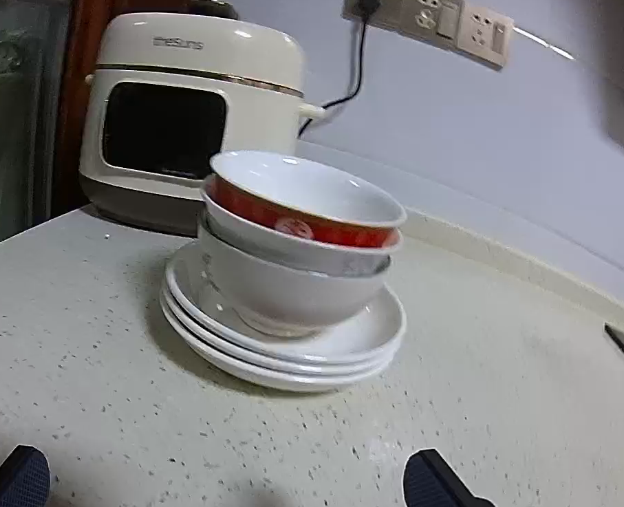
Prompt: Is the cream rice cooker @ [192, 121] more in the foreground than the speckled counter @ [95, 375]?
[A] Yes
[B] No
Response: B

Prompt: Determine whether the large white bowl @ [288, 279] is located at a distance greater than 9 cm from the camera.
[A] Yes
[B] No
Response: A

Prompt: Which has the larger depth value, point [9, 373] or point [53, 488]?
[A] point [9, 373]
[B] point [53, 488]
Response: A

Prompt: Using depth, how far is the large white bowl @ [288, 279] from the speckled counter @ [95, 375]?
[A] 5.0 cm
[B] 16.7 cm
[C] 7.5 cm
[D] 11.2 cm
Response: D

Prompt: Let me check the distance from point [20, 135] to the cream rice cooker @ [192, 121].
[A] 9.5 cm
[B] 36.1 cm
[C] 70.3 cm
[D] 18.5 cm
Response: B

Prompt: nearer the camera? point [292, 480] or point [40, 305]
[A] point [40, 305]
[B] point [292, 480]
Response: B

